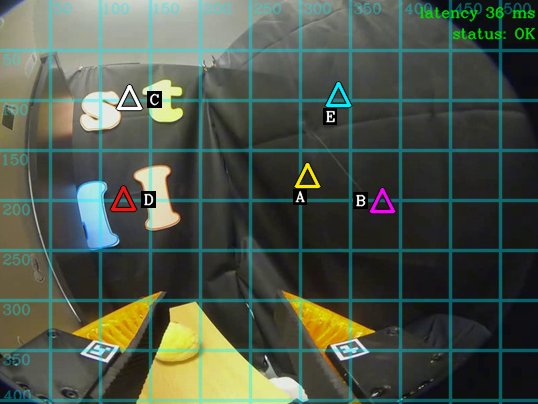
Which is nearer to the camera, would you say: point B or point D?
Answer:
point B
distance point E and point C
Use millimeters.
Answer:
524
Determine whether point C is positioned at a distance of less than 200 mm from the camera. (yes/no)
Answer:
no
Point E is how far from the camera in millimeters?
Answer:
261
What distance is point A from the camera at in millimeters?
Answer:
353
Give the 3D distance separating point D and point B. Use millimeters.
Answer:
523
